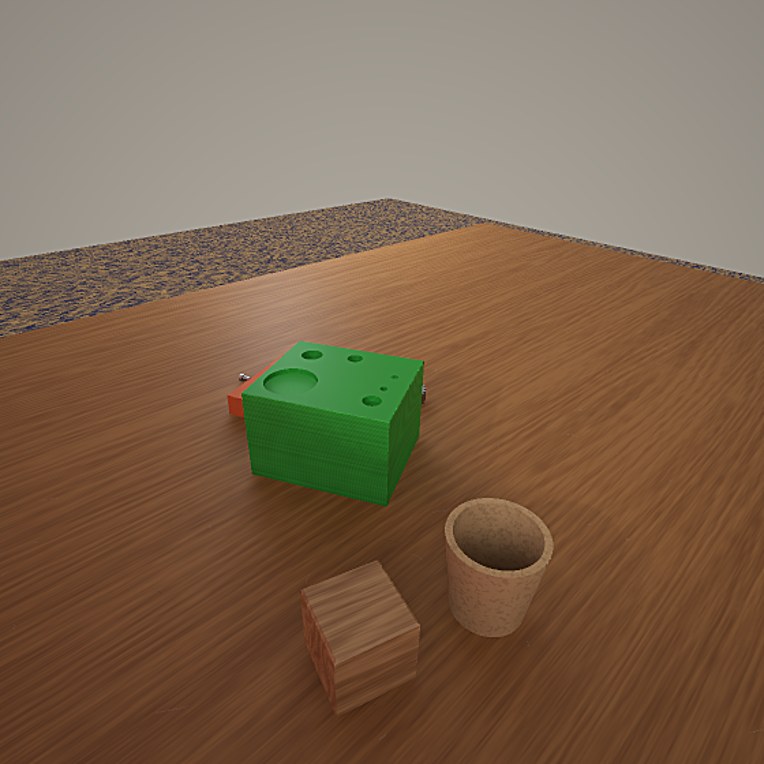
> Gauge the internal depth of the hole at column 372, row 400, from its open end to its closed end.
0.005 m.
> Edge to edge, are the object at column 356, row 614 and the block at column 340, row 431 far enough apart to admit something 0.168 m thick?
No.
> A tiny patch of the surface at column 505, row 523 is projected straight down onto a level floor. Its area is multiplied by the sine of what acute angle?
6 deg.
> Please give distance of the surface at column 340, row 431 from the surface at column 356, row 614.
0.139 m.
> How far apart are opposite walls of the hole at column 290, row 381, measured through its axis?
0.041 m.
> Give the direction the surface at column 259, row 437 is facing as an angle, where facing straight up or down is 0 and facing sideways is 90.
90 deg.
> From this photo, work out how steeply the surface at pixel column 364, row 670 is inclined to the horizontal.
90 deg.
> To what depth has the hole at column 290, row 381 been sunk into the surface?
0.004 m.
